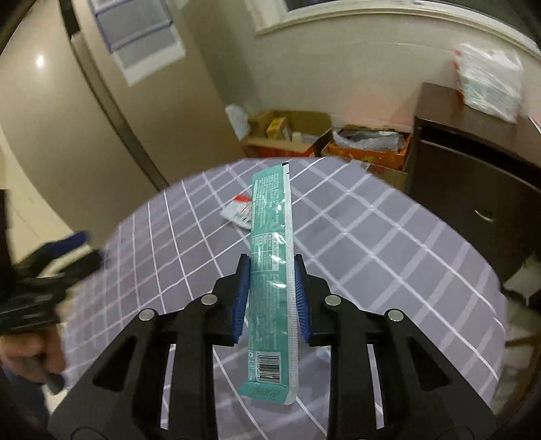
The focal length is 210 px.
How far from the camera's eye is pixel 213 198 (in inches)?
10.80

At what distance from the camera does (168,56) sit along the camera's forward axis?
24.21 inches

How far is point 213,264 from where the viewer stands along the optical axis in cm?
19.9

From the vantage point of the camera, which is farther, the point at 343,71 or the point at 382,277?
the point at 343,71

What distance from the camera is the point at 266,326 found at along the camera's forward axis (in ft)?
0.32

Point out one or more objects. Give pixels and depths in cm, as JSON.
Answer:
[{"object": "long teal wrapper", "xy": [271, 237], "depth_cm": 12.5}, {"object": "round table", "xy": [389, 254], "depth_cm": 14.9}]

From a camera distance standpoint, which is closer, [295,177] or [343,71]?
[295,177]

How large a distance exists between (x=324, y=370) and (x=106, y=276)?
0.33 m

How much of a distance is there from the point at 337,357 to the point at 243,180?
25.1cm

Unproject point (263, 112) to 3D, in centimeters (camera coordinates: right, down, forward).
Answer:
(-5.0, -60.3, 120.6)

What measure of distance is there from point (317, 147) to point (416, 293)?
955 mm

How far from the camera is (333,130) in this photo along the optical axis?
2.880ft

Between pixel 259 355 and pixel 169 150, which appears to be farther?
pixel 169 150

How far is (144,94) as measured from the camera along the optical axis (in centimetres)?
61.8

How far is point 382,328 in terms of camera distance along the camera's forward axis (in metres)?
0.06

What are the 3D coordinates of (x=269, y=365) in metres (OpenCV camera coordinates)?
(-0.001, 0.079, 0.085)

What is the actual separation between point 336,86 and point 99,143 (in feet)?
3.52

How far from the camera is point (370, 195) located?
0.20 meters
